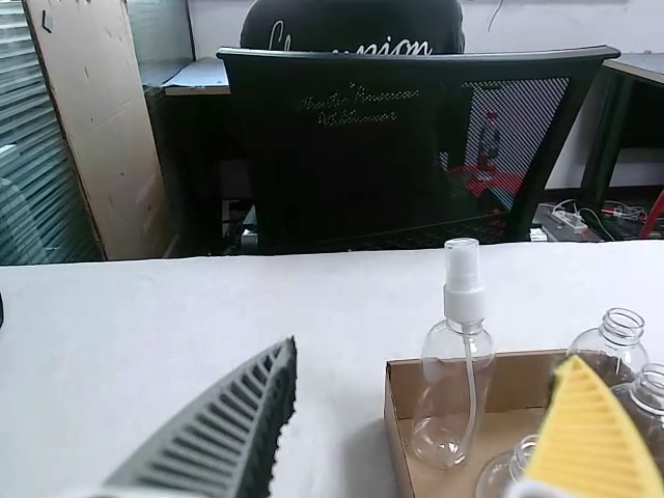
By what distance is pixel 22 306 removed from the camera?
17.07 inches

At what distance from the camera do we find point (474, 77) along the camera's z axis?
0.562m

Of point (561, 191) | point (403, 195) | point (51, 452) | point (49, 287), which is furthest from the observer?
point (561, 191)

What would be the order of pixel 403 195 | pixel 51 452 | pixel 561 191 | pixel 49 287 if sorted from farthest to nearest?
1. pixel 561 191
2. pixel 403 195
3. pixel 49 287
4. pixel 51 452

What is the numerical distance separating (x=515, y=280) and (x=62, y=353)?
419mm

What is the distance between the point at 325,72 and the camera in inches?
21.41

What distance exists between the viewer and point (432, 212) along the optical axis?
0.681 m

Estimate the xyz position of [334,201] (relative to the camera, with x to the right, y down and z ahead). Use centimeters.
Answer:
(1.9, -5.9, 66.1)

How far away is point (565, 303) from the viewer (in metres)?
0.447

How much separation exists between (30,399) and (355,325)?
0.258 m

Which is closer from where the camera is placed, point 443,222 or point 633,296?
point 633,296

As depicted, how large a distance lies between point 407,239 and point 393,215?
0.159 ft

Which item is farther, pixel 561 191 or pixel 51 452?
pixel 561 191

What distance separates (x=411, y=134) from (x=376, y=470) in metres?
0.422

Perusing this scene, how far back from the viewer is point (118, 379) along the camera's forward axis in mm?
364

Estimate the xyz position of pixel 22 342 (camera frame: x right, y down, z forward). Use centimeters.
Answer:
(-25.0, 8.3, 39.6)

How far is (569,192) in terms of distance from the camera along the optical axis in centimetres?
187.7

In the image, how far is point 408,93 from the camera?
571 millimetres

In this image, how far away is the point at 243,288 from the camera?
458 mm

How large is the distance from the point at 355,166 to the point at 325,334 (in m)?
0.289

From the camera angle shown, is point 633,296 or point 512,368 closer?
point 512,368

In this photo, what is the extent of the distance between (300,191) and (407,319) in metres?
0.285

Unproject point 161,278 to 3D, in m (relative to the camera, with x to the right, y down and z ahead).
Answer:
(-0.159, 0.034, 0.471)
